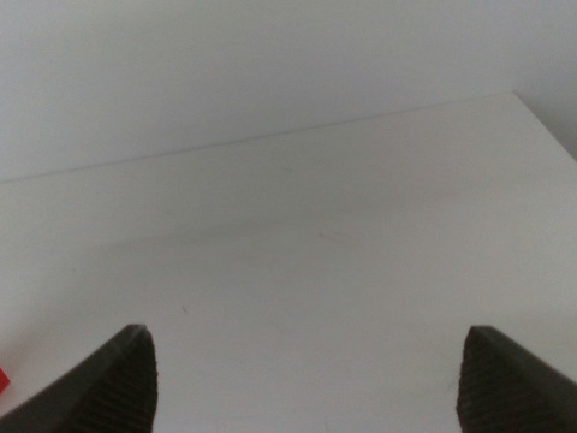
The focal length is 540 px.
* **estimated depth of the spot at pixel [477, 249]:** 404 mm
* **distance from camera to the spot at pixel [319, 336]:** 359 mm
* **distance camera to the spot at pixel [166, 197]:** 579 mm
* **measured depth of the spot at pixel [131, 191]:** 608 mm
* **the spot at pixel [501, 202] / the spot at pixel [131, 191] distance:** 385 mm
